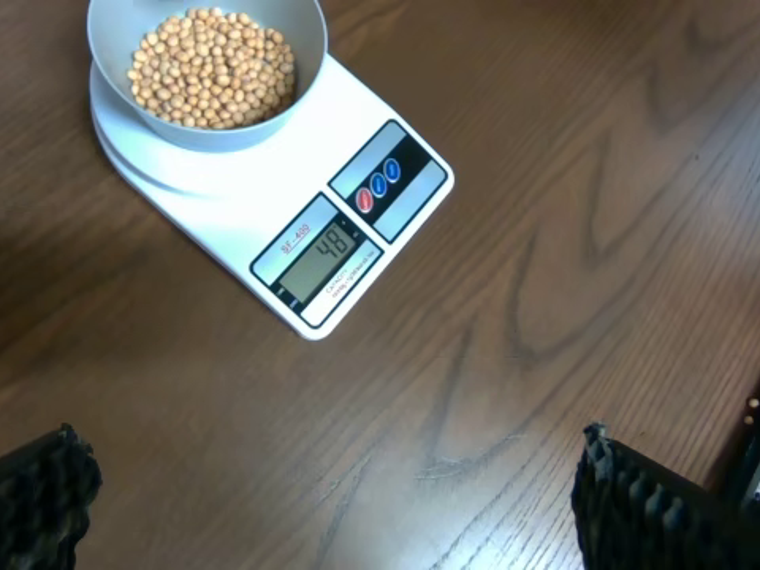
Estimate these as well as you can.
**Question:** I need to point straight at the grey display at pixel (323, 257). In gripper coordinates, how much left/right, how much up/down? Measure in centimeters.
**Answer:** Left: 0.9 centimeters, down: 5.0 centimeters

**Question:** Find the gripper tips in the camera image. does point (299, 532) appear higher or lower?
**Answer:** Lower

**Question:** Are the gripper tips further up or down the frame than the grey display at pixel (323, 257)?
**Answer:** Down

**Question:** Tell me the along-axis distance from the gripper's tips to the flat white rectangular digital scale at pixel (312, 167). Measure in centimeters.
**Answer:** 24.9 centimeters

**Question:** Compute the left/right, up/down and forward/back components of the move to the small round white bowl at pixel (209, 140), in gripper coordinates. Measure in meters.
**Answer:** Left: 0.065 meters, up: 0.024 meters, forward: 0.195 meters

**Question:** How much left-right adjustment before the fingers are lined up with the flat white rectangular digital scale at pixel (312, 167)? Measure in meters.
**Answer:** Left: 0.016 meters

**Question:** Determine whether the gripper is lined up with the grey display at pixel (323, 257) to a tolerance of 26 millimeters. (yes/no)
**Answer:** No

